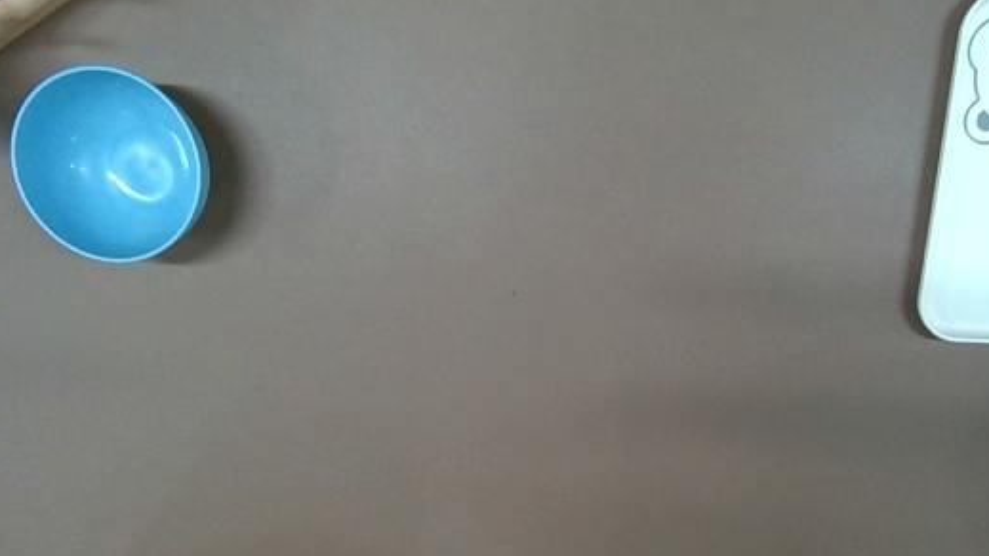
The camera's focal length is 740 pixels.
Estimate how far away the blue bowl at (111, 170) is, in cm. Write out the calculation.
Real size ≈ 13.5 cm
Edge pixels: (42, 227), (170, 99)
Apparent size = sqrt((170 - 42)^2 + (227 - 99)^2) = 181 px
Distance = focal length * real size / apparent size = 740 * 13.5 / 181 = 55.2 cm
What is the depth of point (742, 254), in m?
0.585
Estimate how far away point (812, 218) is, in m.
0.580
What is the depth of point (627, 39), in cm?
55.0
